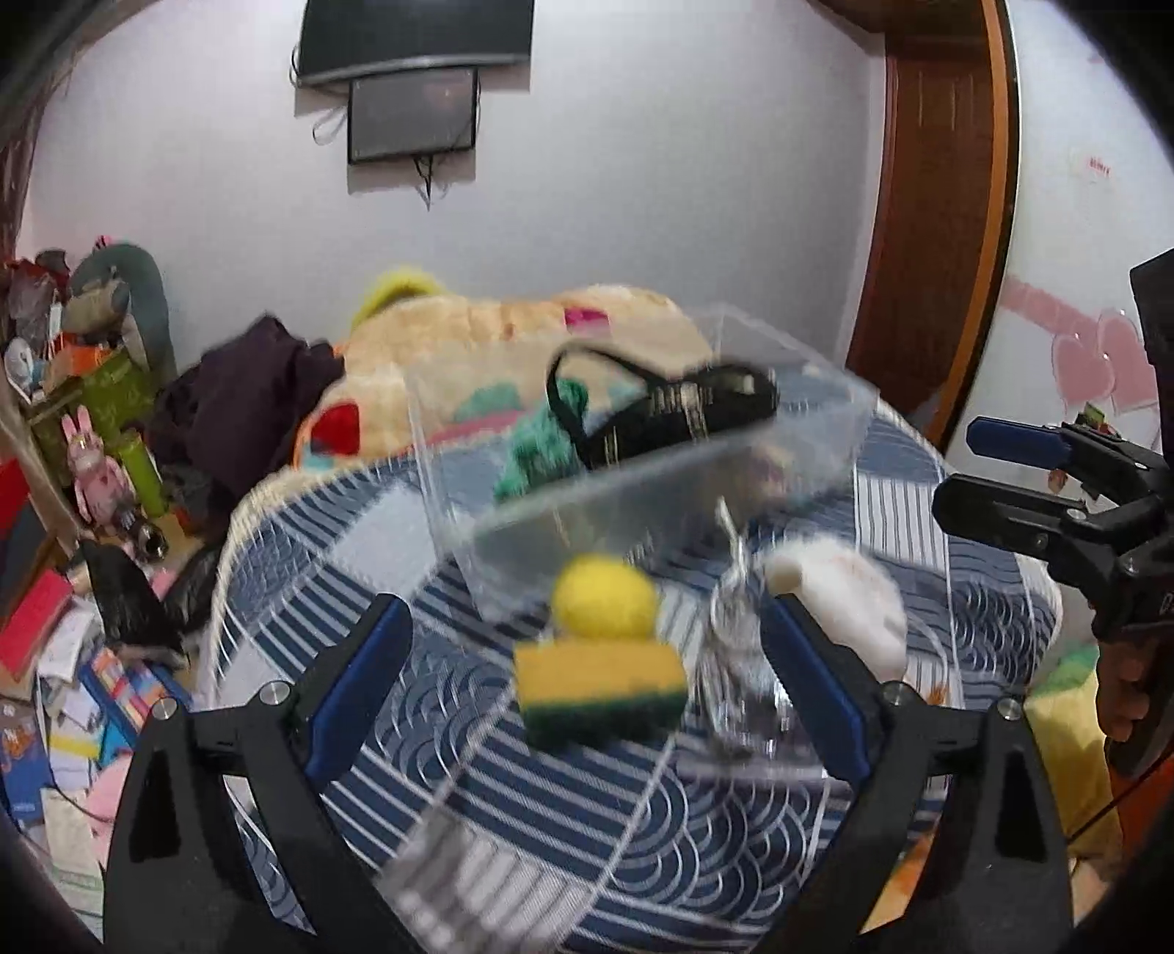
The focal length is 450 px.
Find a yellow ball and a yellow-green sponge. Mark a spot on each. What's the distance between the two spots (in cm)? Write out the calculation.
Yellow ball: pixel (605, 596), depth ≈ 17.8 cm
Yellow-green sponge: pixel (598, 690), depth ≈ 15.1 cm
Difference across the image ≈ 3.0 cm
Depth difference = 17.8 - 15.1 = 2.7 cm
Total distance = sqrt(difference across the image^2 + depth difference^2) = sqrt(3.0^2 + 2.7^2) = 4.0 cm
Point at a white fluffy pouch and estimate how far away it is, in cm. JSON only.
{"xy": [844, 602], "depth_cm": 13.6}
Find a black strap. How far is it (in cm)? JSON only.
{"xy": [682, 412], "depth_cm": 20.5}
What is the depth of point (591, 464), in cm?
22.8
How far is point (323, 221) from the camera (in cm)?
109.6
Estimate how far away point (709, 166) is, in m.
1.42
